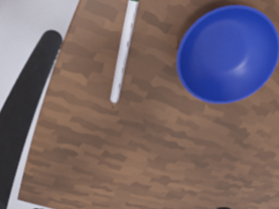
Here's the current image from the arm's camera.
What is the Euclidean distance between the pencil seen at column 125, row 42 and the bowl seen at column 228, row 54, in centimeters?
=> 11.8 centimeters
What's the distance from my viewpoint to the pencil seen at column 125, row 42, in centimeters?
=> 27.0 centimeters
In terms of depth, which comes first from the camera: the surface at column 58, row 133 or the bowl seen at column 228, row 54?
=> the bowl seen at column 228, row 54
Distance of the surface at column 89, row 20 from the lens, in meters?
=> 0.261 meters
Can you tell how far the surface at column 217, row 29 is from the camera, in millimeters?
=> 272 millimeters
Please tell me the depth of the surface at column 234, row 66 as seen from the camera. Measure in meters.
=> 0.302 meters
